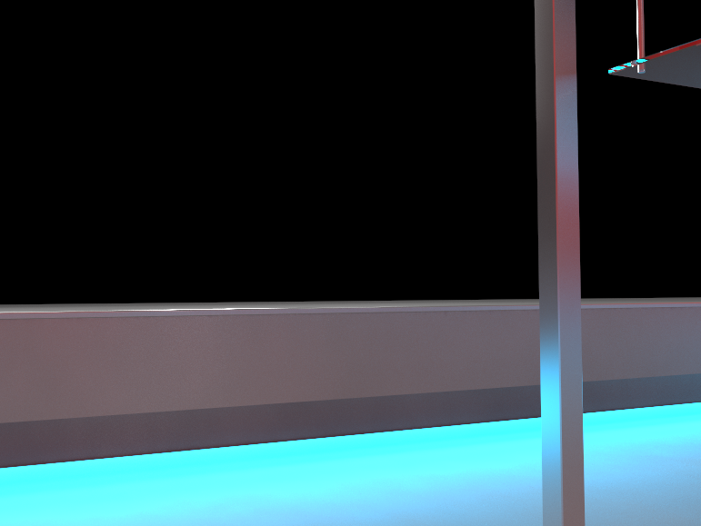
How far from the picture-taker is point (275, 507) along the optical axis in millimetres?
1054

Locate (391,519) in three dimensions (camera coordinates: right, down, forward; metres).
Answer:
(0.05, 0.32, 1.00)

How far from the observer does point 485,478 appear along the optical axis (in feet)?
3.98

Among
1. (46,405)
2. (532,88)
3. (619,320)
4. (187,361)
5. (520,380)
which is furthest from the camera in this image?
(532,88)

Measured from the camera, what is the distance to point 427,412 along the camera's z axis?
1662 millimetres

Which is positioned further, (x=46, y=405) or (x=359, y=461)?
(x=359, y=461)

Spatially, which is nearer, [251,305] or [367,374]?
[367,374]

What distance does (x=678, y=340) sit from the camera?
1717 mm

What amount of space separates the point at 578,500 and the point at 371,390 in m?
0.72

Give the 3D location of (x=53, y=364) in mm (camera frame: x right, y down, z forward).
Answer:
(-423, 145, 1146)

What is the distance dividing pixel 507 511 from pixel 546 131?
0.55m

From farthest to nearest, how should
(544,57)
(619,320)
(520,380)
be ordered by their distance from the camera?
(619,320) > (520,380) > (544,57)

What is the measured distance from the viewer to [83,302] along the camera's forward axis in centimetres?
194

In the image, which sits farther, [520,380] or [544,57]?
[520,380]

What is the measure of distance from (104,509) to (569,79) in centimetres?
78

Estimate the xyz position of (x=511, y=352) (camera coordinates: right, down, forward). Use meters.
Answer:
(0.30, 0.17, 1.52)

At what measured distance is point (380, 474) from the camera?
4.06 ft

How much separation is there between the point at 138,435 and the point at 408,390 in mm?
474

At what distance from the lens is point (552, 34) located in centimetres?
68

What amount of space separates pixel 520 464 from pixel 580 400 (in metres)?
0.67

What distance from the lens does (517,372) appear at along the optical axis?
59.9 inches

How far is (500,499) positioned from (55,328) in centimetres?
66

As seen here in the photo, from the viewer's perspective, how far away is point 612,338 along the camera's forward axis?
1.63 m
